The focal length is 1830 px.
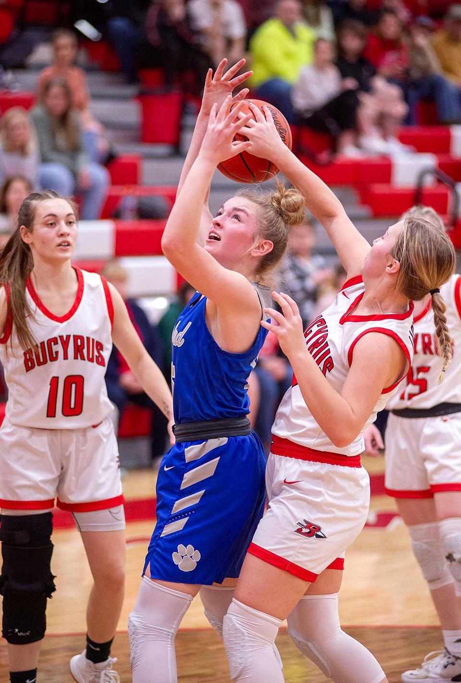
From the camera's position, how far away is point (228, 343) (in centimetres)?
522

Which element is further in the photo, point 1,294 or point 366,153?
point 366,153

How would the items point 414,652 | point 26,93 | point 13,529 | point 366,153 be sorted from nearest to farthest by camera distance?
point 13,529, point 414,652, point 26,93, point 366,153

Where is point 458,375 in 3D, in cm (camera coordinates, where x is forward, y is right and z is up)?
(739, 92, -14)

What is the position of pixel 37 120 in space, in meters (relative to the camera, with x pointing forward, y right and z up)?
(15.19, -1.60, 1.83)

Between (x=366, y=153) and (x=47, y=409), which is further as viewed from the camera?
(x=366, y=153)

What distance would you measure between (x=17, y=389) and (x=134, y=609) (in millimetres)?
1540

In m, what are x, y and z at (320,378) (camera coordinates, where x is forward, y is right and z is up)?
(4.93, 0.24, -0.10)

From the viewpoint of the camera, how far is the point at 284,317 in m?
5.07

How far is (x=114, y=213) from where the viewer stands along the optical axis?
53.8ft

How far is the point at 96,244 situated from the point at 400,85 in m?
8.22

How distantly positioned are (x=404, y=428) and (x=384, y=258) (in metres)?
2.26

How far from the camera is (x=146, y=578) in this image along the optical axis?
5.21 metres

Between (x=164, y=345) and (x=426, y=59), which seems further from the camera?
(x=426, y=59)

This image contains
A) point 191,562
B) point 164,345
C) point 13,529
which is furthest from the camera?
point 164,345

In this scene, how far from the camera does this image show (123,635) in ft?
26.0

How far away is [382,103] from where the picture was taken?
70.1 ft

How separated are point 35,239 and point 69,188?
8377 mm

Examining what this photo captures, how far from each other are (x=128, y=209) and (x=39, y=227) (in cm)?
954

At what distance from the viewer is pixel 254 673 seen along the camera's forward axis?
4.95 metres

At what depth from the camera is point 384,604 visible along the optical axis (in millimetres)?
8898

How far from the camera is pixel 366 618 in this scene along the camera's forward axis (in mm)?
8445

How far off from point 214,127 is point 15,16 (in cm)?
1515
